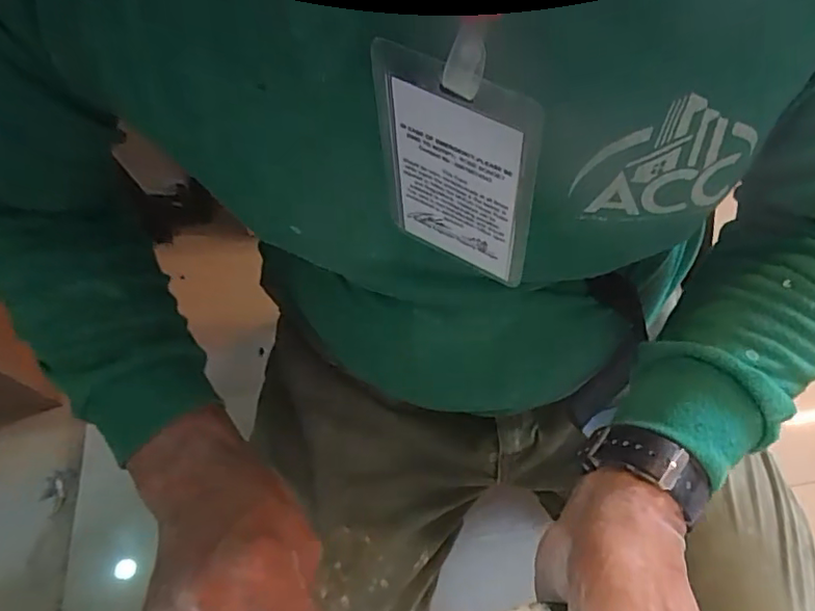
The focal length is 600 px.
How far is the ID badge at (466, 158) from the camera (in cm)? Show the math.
Edge pixels: (463, 28), (490, 277)
Physical size ~ 10.1 cm
Size in pixels = sqrt((490 - 463)**2 + (277 - 28)**2) = 250 px
Distance from the camera = focal length * physical size / size in pixels = 600 * 10.1 / 250 = 24.2 cm
